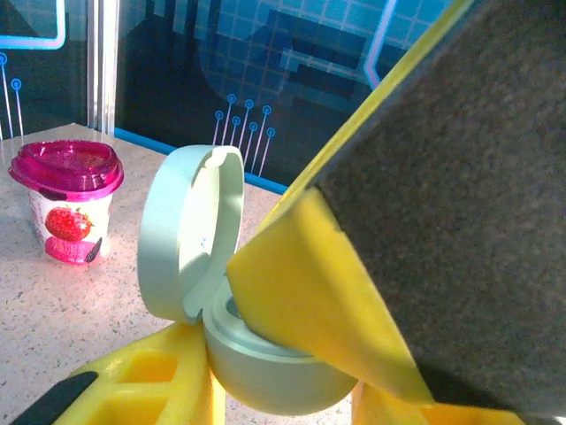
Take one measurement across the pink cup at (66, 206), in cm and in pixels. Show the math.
Actual size ≈ 12.4 cm
Edges: (66, 141), (66, 261)
Apparent size = 261 - 141 = 120 px
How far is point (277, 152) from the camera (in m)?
0.691
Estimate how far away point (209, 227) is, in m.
0.105
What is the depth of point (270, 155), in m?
0.696
